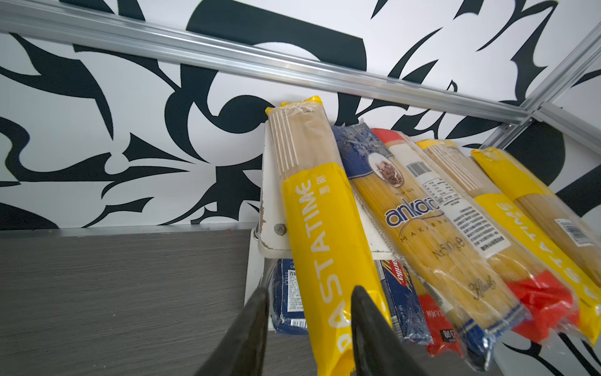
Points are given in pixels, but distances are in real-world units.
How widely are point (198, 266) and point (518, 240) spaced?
55.7 centimetres

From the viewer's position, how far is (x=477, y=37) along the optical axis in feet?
1.261

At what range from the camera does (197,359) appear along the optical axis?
38.0 centimetres

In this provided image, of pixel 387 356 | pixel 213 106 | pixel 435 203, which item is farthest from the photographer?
pixel 213 106

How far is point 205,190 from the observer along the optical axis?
0.501 m

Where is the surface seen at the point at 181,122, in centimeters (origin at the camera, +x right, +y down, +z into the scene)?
(-22.9, -9.7, 37.7)

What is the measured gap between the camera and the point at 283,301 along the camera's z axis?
35.9cm

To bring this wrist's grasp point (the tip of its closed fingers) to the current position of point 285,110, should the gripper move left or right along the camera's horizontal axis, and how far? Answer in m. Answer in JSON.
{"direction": "left", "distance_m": 0.030}

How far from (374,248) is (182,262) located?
17.92 inches

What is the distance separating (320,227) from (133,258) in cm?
49.7

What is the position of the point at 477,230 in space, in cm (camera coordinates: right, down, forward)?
(18.0, 5.1, 22.3)

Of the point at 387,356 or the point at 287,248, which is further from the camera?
the point at 287,248

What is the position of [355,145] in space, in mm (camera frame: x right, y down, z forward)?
(63, -43, 281)

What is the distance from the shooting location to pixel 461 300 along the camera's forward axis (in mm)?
174

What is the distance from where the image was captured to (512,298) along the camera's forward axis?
0.180 m

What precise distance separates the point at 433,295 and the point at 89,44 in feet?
1.542

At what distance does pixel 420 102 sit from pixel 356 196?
29.0 cm

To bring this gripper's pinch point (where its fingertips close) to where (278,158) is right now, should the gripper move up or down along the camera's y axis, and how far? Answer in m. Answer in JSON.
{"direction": "up", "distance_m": 0.073}

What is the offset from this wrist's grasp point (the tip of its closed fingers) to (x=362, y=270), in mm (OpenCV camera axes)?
(41, 13, 64)

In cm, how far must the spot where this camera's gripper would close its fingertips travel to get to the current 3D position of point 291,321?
30.5

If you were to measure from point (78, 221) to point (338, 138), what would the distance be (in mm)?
608

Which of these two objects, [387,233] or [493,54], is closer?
[387,233]

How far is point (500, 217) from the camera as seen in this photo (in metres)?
0.265

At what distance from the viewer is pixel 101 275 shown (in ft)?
1.382

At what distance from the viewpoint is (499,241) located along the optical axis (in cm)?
21.4

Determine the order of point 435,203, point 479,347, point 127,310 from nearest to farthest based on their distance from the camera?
1. point 479,347
2. point 435,203
3. point 127,310

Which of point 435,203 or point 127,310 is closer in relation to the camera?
point 435,203
